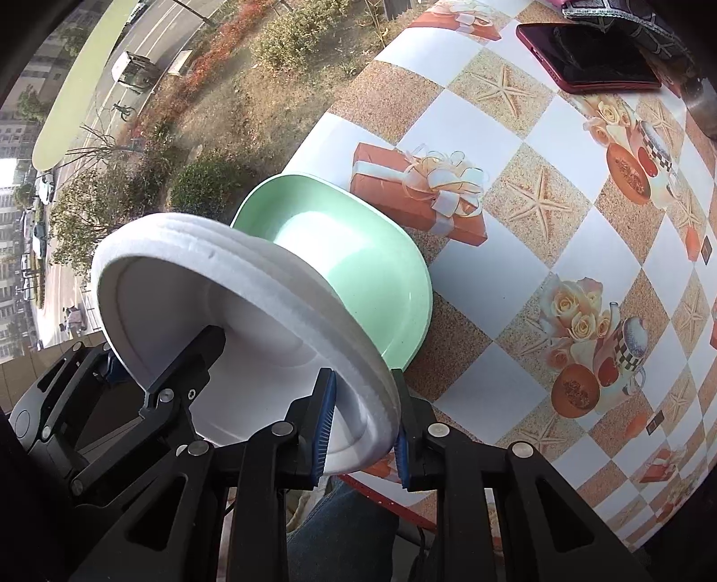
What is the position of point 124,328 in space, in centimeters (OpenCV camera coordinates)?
(-12.6, 1.3, 10.8)

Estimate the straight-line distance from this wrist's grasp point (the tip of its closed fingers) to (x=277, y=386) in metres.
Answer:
0.058

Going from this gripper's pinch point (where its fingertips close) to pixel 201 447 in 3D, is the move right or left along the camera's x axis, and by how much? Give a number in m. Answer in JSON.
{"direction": "left", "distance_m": 0.046}

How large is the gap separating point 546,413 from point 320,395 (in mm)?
199

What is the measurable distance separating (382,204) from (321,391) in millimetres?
140

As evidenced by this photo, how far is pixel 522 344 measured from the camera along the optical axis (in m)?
0.178

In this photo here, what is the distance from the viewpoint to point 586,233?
149mm

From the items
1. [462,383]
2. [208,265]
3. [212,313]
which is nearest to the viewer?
[208,265]

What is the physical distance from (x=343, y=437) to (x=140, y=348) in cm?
12.1

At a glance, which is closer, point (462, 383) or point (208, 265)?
point (208, 265)

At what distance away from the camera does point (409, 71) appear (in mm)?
158

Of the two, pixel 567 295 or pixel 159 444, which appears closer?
pixel 159 444

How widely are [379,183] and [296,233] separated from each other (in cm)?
7.0

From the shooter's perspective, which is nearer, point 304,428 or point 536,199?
point 304,428

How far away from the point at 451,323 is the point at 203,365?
16.2 cm

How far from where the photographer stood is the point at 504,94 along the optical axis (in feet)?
0.474

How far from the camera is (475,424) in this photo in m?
0.198

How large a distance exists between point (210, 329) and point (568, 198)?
0.259 meters

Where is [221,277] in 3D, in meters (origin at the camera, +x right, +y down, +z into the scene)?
(-0.034, -0.007, 0.062)

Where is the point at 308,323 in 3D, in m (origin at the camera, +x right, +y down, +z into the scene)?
(-0.013, 0.005, 0.067)

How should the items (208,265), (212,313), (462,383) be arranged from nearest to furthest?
(208,265) < (212,313) < (462,383)

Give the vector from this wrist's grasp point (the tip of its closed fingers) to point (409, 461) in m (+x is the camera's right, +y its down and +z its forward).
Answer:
(0.013, 0.007, -0.063)

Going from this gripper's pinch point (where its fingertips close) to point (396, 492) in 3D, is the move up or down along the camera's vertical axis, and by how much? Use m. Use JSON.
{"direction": "down", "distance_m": 0.156}

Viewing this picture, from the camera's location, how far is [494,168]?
16.1cm

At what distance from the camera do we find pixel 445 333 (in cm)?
19.2

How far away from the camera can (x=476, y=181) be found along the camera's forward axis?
0.167m

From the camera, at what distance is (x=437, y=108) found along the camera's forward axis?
0.162 metres
